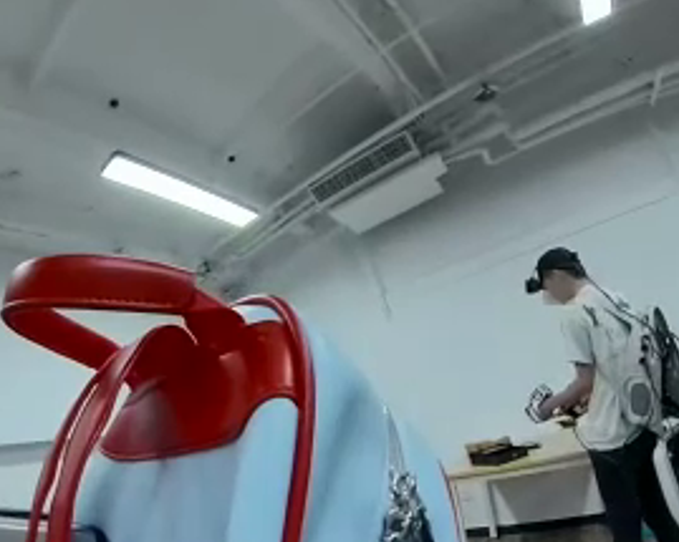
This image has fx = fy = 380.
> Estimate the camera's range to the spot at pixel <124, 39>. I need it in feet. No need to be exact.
7
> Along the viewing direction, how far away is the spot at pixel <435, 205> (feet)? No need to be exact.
12
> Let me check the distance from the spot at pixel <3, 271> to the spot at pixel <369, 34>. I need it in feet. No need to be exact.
11
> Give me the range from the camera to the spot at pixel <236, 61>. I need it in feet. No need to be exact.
8
